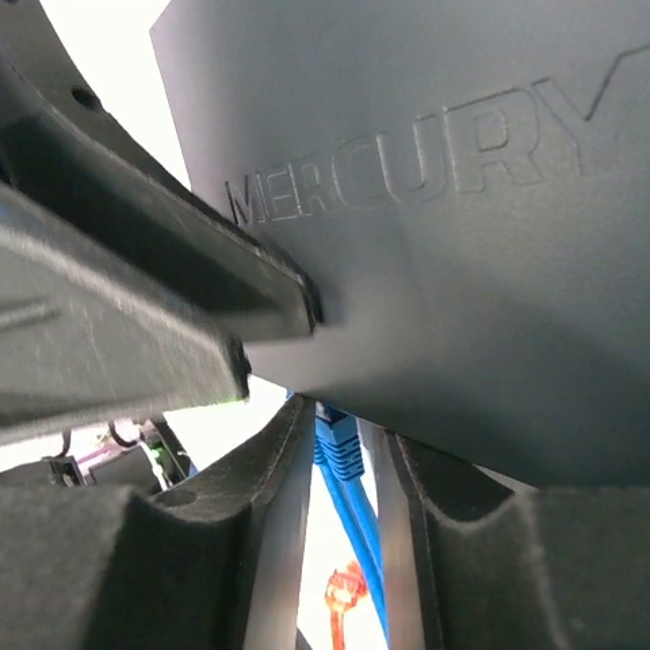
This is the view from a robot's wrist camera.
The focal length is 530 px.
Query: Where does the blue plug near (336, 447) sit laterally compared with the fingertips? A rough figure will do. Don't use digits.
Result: Two millimetres to the left.
